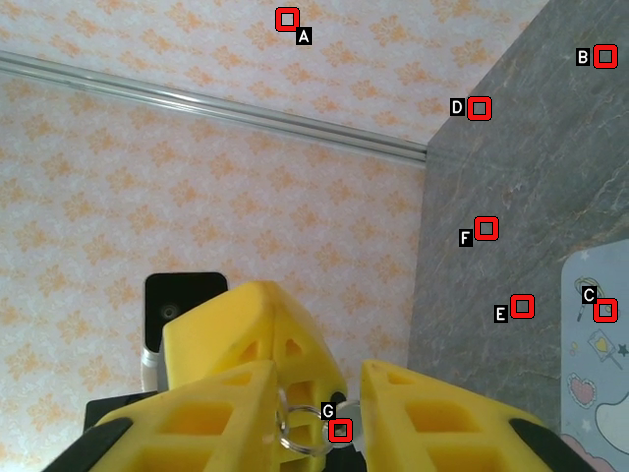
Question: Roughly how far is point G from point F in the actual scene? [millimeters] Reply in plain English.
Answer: It's about 430mm.

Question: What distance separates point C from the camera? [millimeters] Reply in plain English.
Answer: Its depth is about 201mm.

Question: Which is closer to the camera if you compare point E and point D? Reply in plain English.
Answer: Point E is nearer.

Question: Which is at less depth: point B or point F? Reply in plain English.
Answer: That would be point B.

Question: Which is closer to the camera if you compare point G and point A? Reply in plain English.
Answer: Point G is closer to the camera.

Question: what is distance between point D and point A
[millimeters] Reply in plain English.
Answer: That's roughly 314mm.

